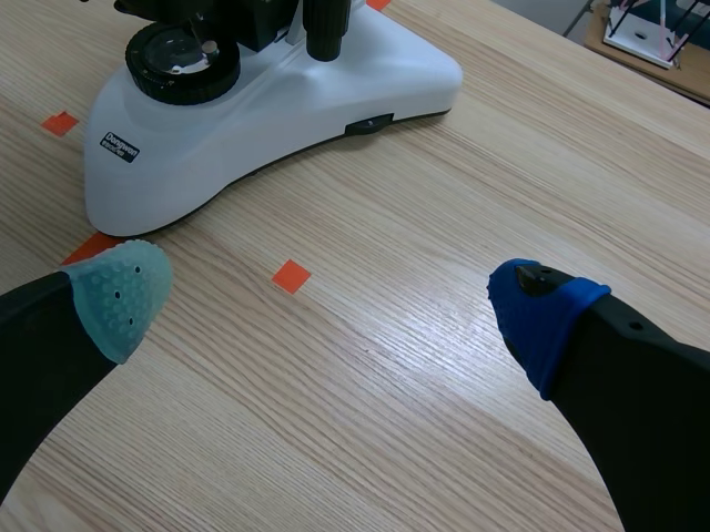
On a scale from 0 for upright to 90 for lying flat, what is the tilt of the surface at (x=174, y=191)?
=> 14°
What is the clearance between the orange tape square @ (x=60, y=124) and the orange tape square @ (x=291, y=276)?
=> 0.196 metres
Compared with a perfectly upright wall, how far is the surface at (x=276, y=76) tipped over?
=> 57°
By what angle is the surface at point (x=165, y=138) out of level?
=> 24°
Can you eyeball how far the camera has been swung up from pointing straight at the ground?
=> 26°
